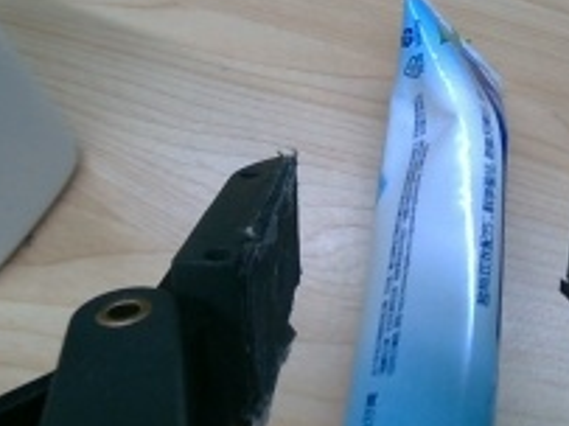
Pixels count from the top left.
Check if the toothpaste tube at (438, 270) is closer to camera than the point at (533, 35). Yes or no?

yes

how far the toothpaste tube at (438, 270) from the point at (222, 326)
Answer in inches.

It's about 3.2 inches.

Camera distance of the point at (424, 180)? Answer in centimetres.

16.1 centimetres or so.

